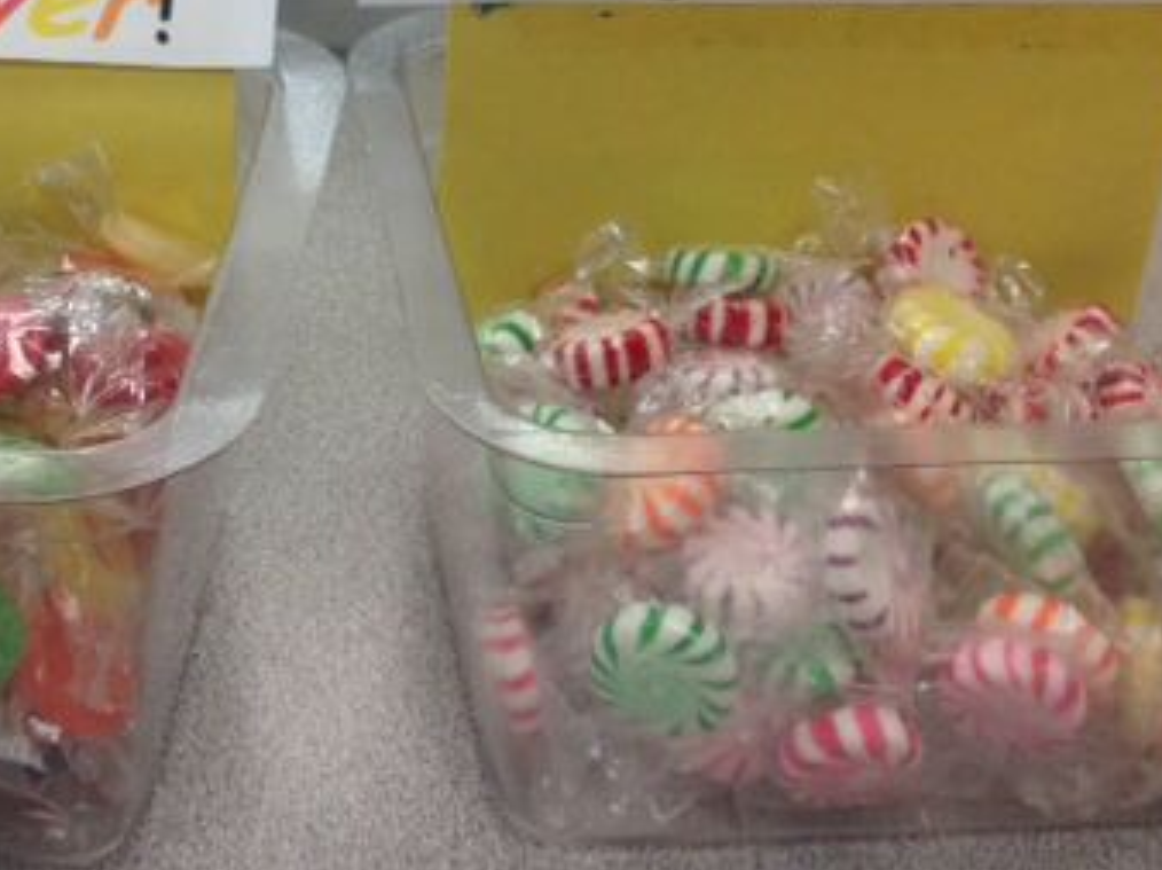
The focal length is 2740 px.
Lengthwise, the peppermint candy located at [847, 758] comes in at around 23 mm.
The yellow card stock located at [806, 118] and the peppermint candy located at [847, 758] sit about 136 mm from each other.
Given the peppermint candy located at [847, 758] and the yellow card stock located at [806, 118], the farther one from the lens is the yellow card stock.
